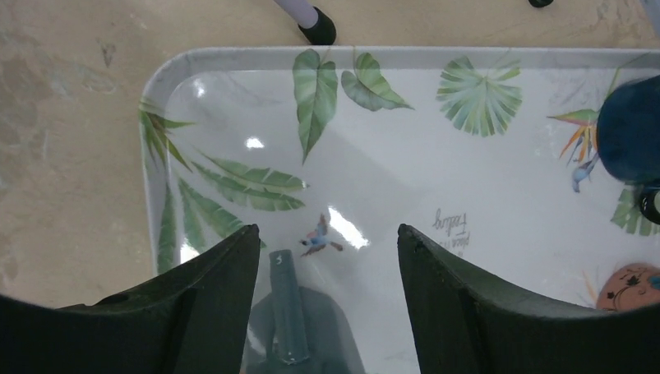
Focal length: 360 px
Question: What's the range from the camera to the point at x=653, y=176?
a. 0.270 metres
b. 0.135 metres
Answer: a

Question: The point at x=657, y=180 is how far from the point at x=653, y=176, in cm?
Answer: 1.0 centimetres

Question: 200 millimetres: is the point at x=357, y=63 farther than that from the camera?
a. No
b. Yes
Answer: b

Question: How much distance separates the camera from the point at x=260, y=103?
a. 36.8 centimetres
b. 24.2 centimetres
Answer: b

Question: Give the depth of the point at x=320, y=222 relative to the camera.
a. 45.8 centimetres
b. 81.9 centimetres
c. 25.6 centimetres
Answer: c

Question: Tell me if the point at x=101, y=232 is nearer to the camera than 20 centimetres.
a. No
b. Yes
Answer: a

